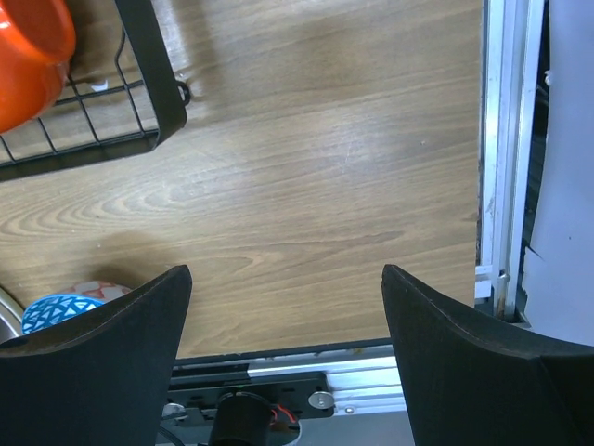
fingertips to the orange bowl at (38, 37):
0.172 meters
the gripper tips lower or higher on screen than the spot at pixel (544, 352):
higher
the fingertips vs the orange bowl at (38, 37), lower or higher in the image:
lower
